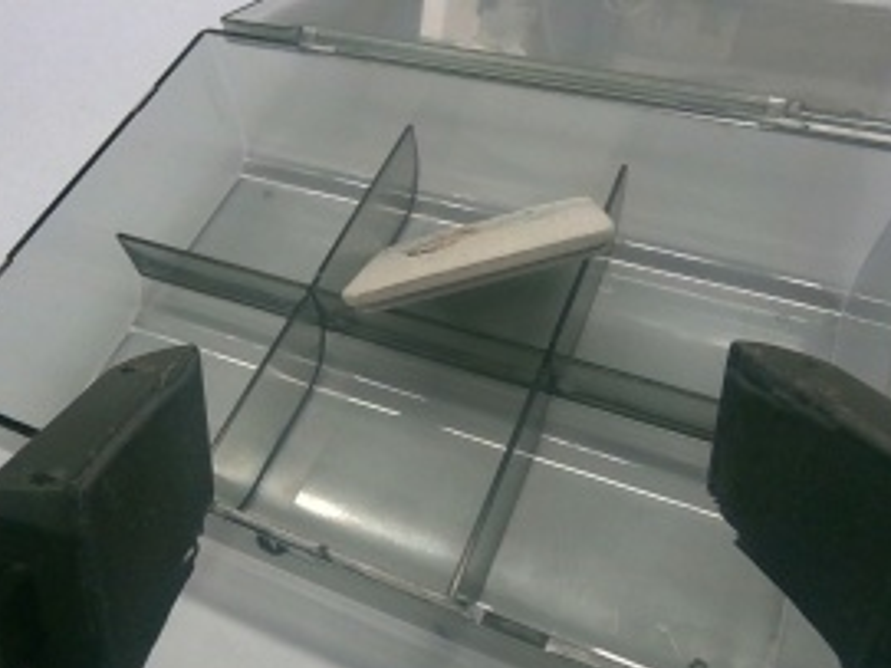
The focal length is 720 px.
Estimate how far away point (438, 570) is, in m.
0.156
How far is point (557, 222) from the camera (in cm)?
15.1
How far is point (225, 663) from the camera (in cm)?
15.3
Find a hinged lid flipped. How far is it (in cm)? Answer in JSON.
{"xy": [803, 60], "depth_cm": 22.7}
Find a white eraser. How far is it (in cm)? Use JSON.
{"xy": [465, 255], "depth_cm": 15.0}
